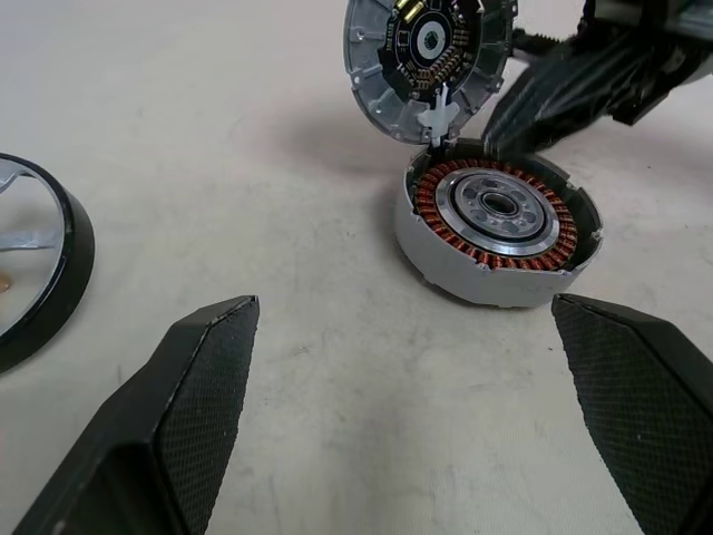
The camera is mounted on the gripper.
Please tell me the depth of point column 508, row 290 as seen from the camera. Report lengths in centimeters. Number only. 18.3
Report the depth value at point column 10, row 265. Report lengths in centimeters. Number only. 17.5
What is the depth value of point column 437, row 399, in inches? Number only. 6.6
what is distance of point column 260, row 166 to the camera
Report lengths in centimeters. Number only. 23.7
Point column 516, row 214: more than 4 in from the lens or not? Yes
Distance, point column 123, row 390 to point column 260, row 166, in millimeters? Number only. 189
